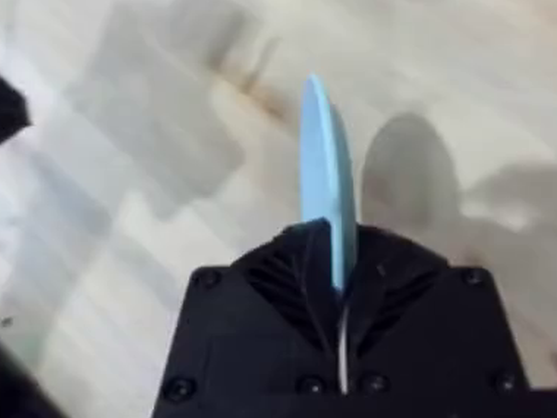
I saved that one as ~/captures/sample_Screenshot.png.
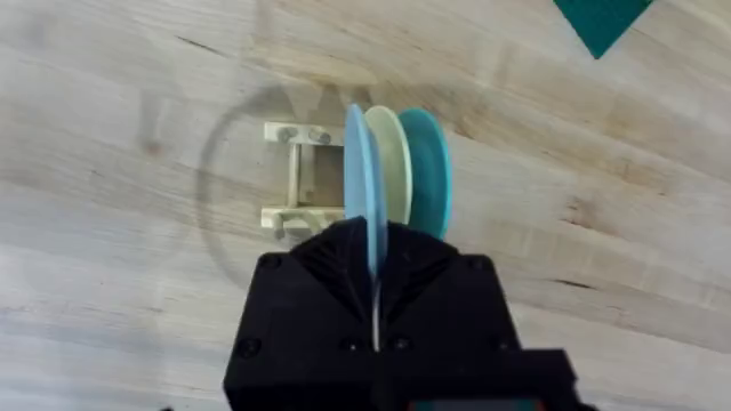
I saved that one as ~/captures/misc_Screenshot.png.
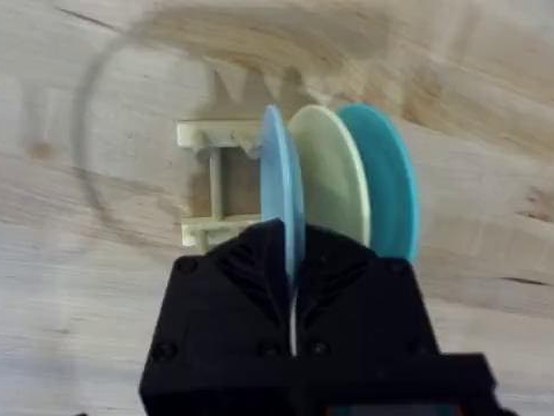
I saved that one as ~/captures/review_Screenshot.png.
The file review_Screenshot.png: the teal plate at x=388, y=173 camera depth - 21.1 cm.
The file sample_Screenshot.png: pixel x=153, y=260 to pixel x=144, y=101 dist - 12.0 cm.
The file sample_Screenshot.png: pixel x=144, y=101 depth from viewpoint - 41.9 cm.
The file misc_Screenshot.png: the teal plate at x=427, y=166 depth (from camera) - 26.5 cm.
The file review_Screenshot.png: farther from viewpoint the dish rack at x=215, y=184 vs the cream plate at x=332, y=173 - The dish rack.
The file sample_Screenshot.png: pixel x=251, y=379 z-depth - 11.9 cm.
